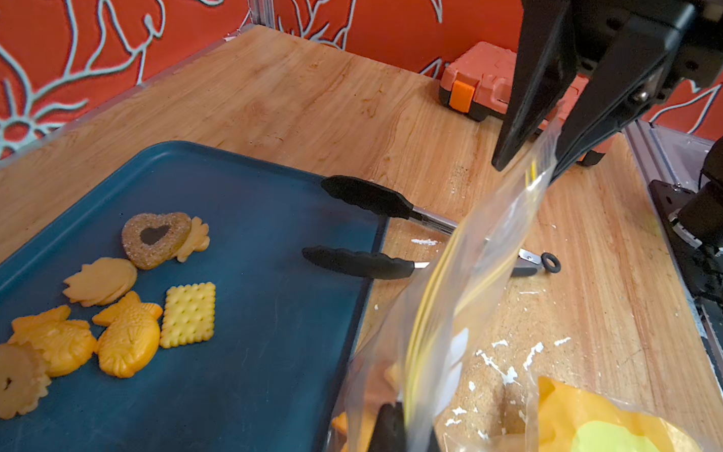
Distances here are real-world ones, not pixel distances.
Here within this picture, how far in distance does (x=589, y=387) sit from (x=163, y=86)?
605mm

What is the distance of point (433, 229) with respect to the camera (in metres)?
0.367

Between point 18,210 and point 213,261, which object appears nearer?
point 213,261

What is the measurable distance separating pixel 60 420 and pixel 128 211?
0.570 ft

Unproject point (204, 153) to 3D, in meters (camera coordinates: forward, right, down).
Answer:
(0.412, -0.171, -0.076)

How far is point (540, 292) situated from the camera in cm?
32.2

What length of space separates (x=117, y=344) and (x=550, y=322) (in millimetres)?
343

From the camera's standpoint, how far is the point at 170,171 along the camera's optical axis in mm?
394

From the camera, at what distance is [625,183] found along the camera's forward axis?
1.488 feet

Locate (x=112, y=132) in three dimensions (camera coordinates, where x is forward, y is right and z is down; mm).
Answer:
(437, -280, -101)

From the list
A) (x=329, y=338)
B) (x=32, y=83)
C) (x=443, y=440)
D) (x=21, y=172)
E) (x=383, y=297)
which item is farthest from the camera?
(x=32, y=83)

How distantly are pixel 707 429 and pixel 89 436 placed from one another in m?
0.443

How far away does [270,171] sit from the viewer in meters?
0.403

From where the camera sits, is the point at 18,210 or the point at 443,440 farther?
the point at 18,210

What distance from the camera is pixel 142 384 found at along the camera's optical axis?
0.249 metres

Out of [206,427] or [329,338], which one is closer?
[206,427]

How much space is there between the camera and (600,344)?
0.287 m

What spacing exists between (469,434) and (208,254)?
0.842 feet

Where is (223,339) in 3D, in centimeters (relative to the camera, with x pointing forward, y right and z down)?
(27.2, -10.0, 7.9)

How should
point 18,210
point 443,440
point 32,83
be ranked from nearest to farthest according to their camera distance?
1. point 443,440
2. point 18,210
3. point 32,83

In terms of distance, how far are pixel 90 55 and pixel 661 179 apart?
0.810 m

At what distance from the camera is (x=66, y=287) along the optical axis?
29.7cm

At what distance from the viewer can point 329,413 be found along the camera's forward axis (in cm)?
24.0
